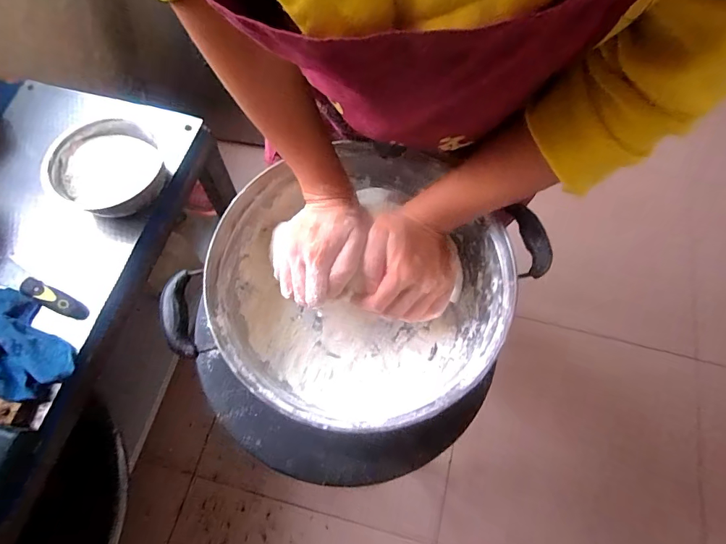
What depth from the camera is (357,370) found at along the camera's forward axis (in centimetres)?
42.8

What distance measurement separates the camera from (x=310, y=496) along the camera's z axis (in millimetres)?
1017

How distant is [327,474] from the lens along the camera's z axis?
0.393 meters

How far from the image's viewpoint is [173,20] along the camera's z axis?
1.215 m

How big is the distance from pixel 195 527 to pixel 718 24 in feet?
3.813

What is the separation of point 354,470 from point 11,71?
3.608ft

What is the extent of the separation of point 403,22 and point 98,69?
1219 mm

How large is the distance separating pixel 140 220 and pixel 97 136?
176 mm

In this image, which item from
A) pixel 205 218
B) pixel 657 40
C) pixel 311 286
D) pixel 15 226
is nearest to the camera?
pixel 657 40

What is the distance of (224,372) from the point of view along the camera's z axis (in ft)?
1.396

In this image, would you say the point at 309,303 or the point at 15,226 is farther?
the point at 15,226

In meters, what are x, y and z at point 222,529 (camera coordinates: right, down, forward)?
(-0.320, 0.586, 0.973)

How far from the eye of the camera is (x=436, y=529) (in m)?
0.985

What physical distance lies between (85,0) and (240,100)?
106.9 centimetres

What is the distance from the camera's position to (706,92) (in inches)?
7.94

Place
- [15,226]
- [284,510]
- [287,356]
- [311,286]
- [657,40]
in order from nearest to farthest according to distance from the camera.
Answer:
[657,40] < [311,286] < [287,356] < [15,226] < [284,510]

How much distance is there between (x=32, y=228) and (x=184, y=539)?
2.389 ft

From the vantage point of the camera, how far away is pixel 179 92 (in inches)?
50.09

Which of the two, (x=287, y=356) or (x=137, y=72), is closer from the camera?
(x=287, y=356)

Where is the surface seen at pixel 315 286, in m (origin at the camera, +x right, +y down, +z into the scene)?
(-0.040, 0.012, 0.368)

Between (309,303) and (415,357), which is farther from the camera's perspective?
(415,357)

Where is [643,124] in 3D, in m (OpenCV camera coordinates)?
(0.153, -0.081, 0.233)

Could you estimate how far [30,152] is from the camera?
773 mm
